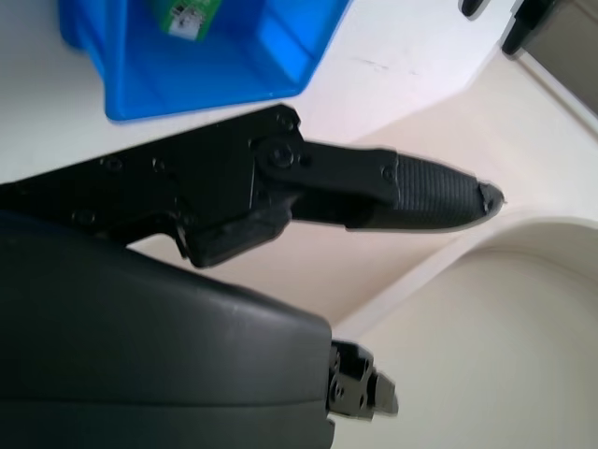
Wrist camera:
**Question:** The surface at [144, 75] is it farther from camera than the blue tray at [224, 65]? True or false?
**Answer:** False

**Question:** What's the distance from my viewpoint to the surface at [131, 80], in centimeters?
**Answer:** Approx. 22 centimeters

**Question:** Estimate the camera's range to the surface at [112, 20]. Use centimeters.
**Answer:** Approx. 16 centimeters

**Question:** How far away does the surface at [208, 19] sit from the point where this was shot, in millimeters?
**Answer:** Approx. 260 millimeters

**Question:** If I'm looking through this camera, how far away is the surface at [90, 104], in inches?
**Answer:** Approx. 12 inches

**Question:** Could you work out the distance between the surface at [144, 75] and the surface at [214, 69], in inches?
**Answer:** Approx. 2 inches

